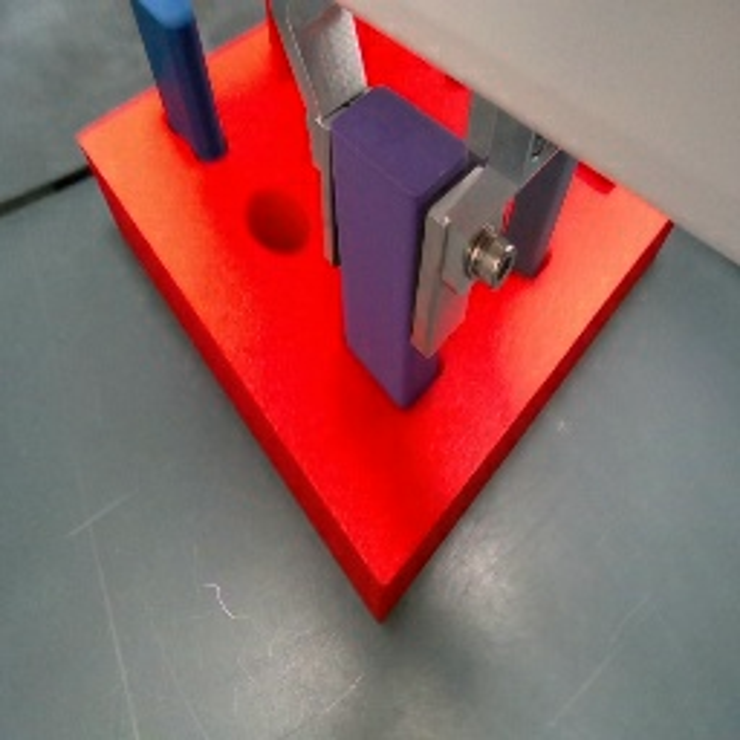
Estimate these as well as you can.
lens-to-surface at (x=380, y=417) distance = 16.7 cm
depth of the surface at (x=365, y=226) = 12.5 cm
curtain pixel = curtain not found
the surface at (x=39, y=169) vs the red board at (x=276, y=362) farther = the surface at (x=39, y=169)
